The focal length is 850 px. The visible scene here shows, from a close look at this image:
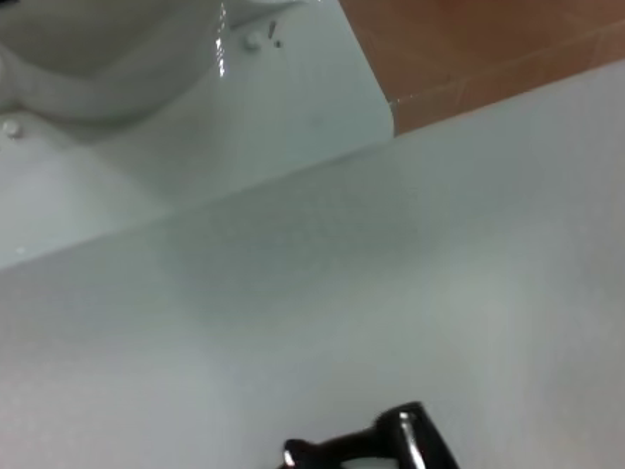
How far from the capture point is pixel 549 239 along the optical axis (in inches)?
8.88

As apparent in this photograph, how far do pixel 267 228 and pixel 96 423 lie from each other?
0.063m

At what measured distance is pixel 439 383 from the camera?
216 millimetres

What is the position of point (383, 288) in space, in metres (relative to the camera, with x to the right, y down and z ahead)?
(0.018, 0.014, 0.217)

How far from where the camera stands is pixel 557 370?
0.725 ft

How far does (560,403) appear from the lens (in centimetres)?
22.0

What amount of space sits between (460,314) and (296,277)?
4.3 cm

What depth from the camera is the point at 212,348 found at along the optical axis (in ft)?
0.688

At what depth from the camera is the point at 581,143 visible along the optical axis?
231mm

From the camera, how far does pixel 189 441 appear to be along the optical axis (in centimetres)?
20.6

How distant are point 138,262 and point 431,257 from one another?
74mm

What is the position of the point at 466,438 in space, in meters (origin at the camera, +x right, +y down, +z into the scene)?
(0.039, 0.051, 0.215)

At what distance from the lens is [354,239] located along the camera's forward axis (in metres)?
0.218

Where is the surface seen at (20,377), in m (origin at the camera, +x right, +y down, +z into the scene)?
(-0.069, 0.034, 0.201)

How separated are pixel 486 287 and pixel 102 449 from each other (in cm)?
10.4

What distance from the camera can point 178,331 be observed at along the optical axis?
0.686 ft

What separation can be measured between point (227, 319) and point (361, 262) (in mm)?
37

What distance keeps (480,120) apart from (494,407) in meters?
0.075
